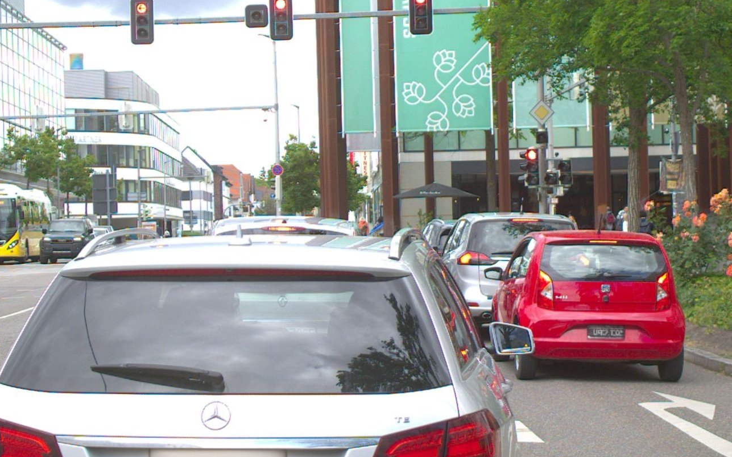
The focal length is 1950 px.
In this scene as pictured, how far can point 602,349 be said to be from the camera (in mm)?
18561

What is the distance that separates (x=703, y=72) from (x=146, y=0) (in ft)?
43.6

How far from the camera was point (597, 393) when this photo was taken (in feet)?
58.0

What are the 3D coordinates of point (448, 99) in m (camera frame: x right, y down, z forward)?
(3.09, -4.82, 73.22)

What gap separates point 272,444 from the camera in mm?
5643

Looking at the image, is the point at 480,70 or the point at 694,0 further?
the point at 480,70

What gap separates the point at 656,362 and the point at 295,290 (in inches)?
523

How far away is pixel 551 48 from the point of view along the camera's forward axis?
114 feet

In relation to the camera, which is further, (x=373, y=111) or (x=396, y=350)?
(x=373, y=111)

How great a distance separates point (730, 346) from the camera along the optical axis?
22191mm

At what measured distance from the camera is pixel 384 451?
565cm

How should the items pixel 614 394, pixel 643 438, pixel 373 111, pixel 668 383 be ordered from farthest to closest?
pixel 373 111 → pixel 668 383 → pixel 614 394 → pixel 643 438

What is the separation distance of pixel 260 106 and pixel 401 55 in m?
5.61

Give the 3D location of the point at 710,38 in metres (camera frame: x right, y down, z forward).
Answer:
(5.42, -2.97, 30.89)

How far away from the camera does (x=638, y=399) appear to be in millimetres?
17118

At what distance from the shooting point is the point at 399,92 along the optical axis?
239ft

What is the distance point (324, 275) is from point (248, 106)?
2663 inches

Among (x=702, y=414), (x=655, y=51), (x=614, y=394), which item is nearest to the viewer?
(x=702, y=414)

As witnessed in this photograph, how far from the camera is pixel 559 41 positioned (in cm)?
3447

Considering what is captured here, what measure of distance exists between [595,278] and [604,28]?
13.5 m

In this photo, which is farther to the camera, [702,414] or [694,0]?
[694,0]

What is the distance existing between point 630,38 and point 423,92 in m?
43.3

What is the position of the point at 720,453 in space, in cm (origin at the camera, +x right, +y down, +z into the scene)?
(242, 153, 1339)
